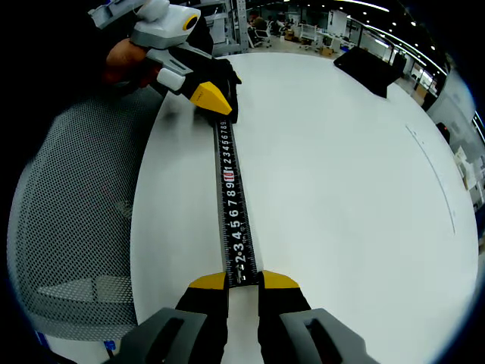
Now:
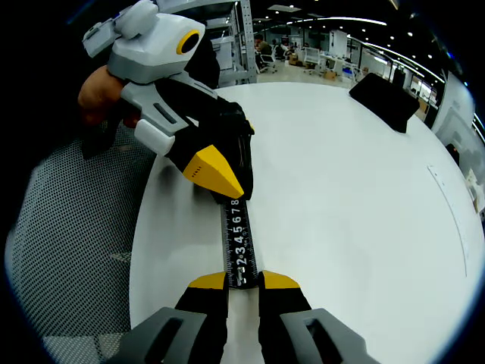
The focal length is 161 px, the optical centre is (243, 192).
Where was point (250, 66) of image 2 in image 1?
[242, 40]
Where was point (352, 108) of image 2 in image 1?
[337, 77]
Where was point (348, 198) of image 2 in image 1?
[318, 130]
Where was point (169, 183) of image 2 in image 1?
[172, 124]
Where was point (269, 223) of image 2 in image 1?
[251, 141]
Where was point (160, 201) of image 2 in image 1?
[164, 136]
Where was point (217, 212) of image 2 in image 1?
[211, 136]
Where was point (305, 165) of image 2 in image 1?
[283, 107]
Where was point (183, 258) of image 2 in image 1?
[182, 169]
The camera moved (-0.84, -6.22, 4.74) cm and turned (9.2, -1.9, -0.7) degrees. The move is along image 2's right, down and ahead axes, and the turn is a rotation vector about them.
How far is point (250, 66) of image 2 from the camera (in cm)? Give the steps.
Match in image 1: (242, 40)
Lens distortion: too large to triangulate
Depth by eye: about 68.2 cm
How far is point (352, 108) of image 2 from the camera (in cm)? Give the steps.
Match in image 1: (337, 77)
Lens distortion: too large to triangulate
Depth by eye: about 31.8 cm
